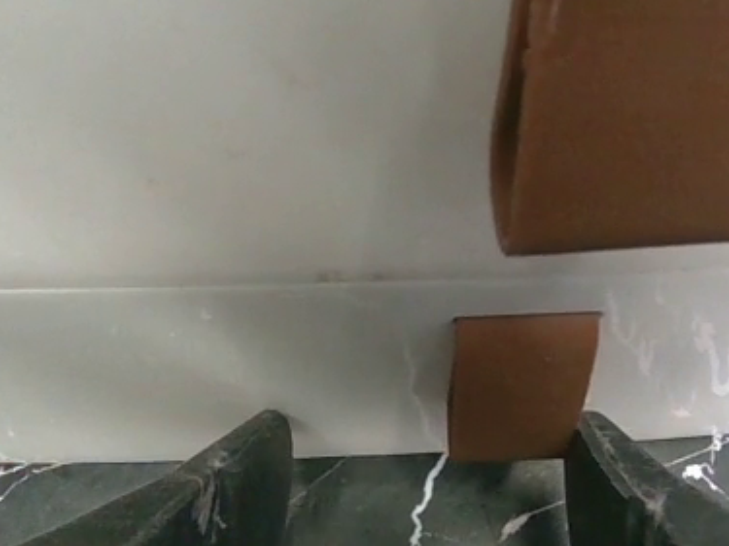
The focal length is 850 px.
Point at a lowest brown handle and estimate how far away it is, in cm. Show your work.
Location: (523, 385)
Edges: (450, 388), (588, 388)
Apparent span = 588 - 450 = 138 px
Real span ≈ 2.1 cm
Distance = focal length × real span / apparent span = 850 × 2.1 / 138 = 12.9 cm
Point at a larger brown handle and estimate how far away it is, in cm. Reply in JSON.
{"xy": [661, 49], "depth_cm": 6.1}
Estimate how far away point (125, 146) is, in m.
0.085
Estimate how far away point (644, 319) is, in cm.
11.9
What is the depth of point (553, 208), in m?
0.074
